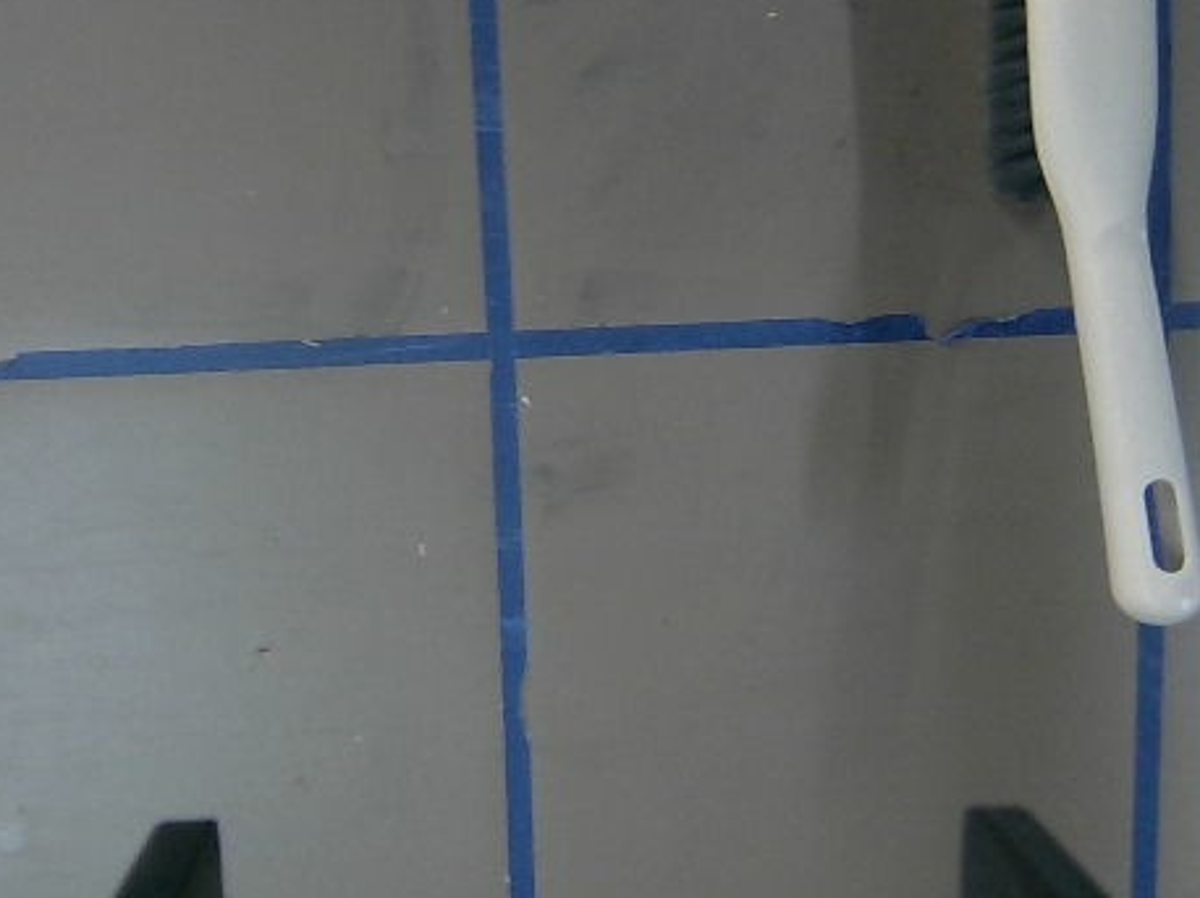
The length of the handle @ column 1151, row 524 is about 12 cm.
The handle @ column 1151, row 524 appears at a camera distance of 36 cm.
